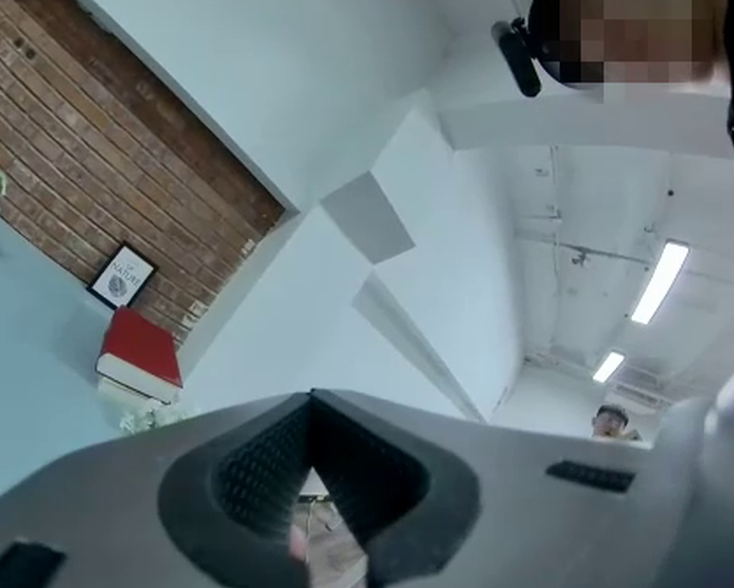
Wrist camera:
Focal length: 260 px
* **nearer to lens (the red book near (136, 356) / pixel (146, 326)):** The red book near (136, 356)
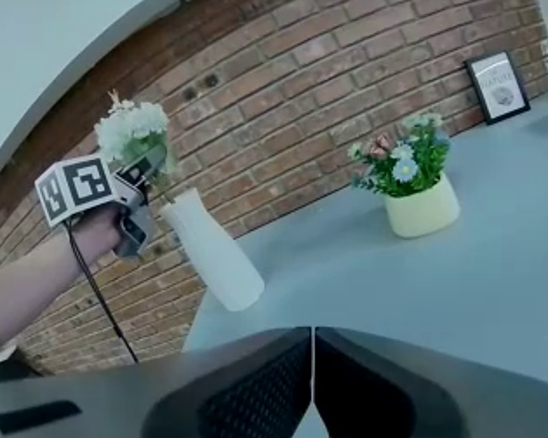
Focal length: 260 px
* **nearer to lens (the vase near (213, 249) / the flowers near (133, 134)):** The flowers
